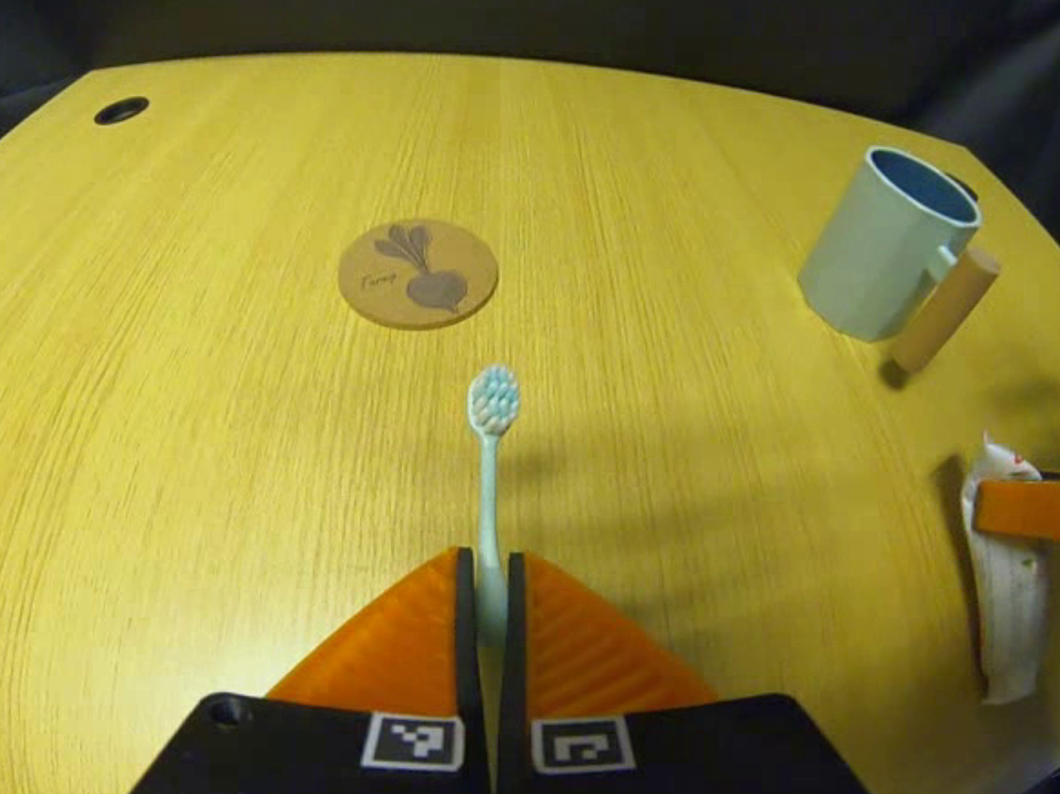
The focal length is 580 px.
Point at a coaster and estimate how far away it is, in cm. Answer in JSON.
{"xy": [415, 269], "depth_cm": 29.0}
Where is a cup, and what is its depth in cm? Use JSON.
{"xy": [908, 218], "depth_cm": 21.9}
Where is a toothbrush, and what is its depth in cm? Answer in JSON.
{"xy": [495, 382], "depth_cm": 16.9}
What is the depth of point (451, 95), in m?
0.450
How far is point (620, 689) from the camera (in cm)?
8.2
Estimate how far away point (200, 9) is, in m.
0.437
